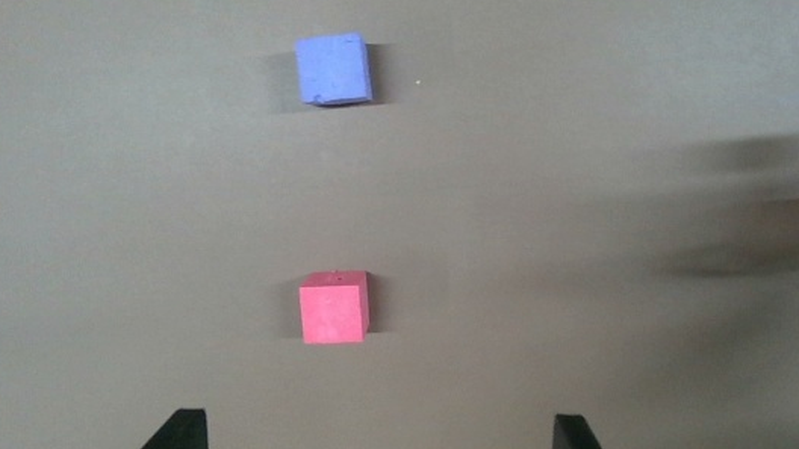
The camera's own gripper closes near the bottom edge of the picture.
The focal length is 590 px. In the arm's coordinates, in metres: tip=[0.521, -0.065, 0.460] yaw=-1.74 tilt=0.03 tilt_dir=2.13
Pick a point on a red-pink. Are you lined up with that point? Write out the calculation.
Red-pink: at (333, 307)
Going straight down, the gripper lands at: (419, 236)
Gap right in the image ≈ -0.085 m
Gap up in the image ≈ -0.063 m
Image right, in the arm's axes = (cos(yaw), sin(yaw)) = (cos(-1.74), sin(-1.74)) = (-0.168, -0.986)
Image up, in the arm's axes = (-sin(yaw), cos(yaw)) = (0.986, -0.168)
Move = gap right · image right + gap up · image up = -0.085 · (-0.168, -0.986) + (-0.063) · (0.986, -0.168) = (-0.048, 0.094) m
New position = tip + move = (0.521, -0.065) + (-0.048, 0.094) = (0.473, 0.029) m
Length of the move = √((-0.048)² + 0.094²) = 0.106 m
Lined up (within 0.02 m)? 0.106 ≥ 0.02, so no
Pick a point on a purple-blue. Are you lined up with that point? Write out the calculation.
Purple-blue: at (333, 68)
Going straight down, the gripper lands at: (419, 236)
Gap right in the image ≈ -0.075 m
Gap up in the image ≈ 0.168 m
Image right, in the arm's axes = (cos(yaw), sin(yaw)) = (cos(-1.74), sin(-1.74)) = (-0.168, -0.986)
Image up, in the arm's axes = (-sin(yaw), cos(yaw)) = (0.986, -0.168)
Move = gap right · image right + gap up · image up = -0.075 · (-0.168, -0.986) + 0.168 · (0.986, -0.168) = (0.178, 0.046) m
New position = tip + move = (0.521, -0.065) + (0.178, 0.046) = (0.699, -0.019) m
Length of the move = √(0.178² + 0.046²) = 0.184 m
Lined up (within 0.02 m)? 0.184 ≥ 0.02, so no
